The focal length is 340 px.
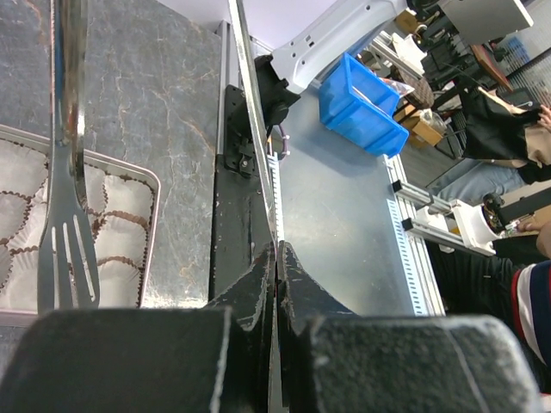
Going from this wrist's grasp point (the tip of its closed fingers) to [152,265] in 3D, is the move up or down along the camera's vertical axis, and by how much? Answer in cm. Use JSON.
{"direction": "down", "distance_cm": 5.4}

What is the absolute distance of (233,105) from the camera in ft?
2.075

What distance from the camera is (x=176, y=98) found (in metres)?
0.573

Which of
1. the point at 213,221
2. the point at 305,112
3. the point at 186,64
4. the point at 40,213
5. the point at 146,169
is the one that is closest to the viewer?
the point at 40,213

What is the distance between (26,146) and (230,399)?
444 mm

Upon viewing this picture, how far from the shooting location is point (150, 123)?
517 millimetres

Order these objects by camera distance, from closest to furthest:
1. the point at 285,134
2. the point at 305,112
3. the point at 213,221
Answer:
the point at 213,221 < the point at 285,134 < the point at 305,112

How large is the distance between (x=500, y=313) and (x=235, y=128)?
0.942 metres

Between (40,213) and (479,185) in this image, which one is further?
(479,185)

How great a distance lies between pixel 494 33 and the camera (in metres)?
1.102

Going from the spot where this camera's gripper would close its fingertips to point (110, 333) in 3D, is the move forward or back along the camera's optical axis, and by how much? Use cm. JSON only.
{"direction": "back", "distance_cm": 11.6}

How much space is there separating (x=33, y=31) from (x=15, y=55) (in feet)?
0.183

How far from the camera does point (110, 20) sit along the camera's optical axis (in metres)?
0.560

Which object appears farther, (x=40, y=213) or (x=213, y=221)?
(x=213, y=221)

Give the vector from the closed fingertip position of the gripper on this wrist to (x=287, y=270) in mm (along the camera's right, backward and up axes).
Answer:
(4, 43, -1)

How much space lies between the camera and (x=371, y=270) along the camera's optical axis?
686 millimetres

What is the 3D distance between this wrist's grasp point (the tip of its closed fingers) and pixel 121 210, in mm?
317

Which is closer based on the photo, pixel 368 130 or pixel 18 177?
pixel 18 177

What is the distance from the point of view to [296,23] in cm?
77.8

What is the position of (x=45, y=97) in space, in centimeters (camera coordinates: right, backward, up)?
(-30.6, -43.4, 14.3)

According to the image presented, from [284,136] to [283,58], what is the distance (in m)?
0.201

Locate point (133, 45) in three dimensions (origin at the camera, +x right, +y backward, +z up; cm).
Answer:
(-24.8, -56.6, 27.6)

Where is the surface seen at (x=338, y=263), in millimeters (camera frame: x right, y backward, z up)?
(109, -634, -105)

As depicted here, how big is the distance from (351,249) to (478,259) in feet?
2.014

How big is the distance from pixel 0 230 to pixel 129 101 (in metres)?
0.267

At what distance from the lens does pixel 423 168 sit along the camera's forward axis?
3.250m

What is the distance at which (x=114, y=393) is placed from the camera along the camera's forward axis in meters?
0.030
